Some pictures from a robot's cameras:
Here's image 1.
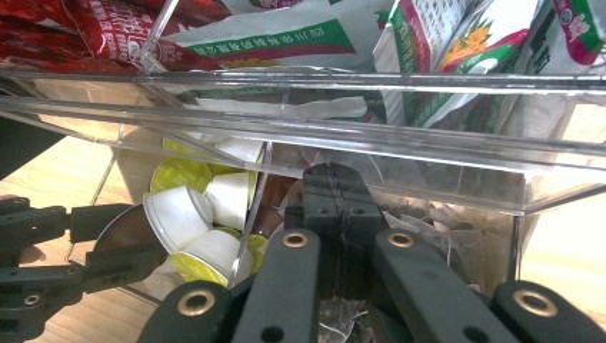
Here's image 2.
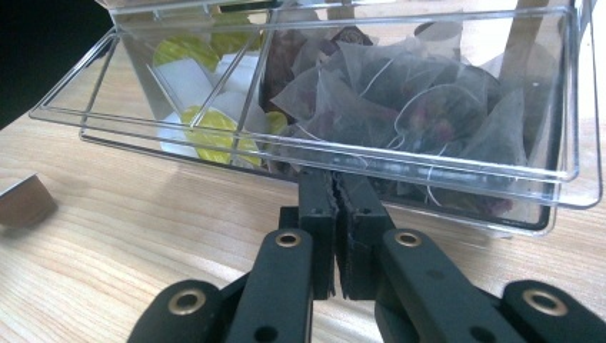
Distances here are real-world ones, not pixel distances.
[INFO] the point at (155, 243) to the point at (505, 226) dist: 22.3 centimetres
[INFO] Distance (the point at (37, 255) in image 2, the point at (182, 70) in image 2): 20.4 centimetres
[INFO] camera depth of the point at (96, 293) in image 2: 21.4 centimetres
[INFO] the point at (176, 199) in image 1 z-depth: 20.9 centimetres
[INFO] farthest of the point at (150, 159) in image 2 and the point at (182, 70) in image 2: the point at (150, 159) in image 2
